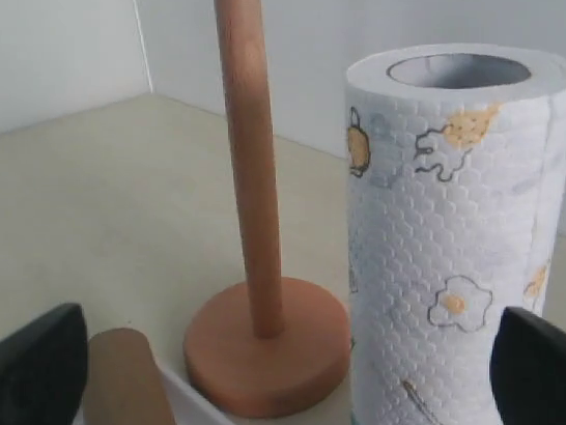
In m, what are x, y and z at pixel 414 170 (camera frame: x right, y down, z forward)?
(0.043, -0.014, 0.165)

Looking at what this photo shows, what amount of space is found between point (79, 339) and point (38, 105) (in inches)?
36.42

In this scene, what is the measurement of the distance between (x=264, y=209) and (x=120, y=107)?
2.551ft

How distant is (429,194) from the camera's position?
167 millimetres

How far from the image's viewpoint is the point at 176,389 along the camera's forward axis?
1.233 feet

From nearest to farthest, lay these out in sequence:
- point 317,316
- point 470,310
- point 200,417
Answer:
point 470,310
point 200,417
point 317,316

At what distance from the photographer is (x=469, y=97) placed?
0.15m

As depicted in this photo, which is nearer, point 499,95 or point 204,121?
point 499,95

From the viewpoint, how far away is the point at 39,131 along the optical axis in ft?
2.98

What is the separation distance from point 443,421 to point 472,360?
0.03m

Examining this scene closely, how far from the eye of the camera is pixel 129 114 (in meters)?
0.97

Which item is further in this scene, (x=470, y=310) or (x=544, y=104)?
(x=470, y=310)

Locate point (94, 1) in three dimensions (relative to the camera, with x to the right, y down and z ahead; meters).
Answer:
(-0.336, -0.378, 0.926)

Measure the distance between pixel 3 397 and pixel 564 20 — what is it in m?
0.50

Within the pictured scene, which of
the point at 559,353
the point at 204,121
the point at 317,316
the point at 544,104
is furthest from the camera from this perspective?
the point at 204,121

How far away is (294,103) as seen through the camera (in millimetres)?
749

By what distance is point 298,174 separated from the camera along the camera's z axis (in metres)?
0.69

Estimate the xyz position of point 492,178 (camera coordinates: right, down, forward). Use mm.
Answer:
(66, -11, 160)

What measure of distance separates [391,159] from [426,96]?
0.02 meters

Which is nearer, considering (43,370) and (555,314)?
(43,370)

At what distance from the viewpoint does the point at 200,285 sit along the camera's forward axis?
0.49m

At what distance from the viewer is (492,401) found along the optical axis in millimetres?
205

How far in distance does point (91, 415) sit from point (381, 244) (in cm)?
23.0
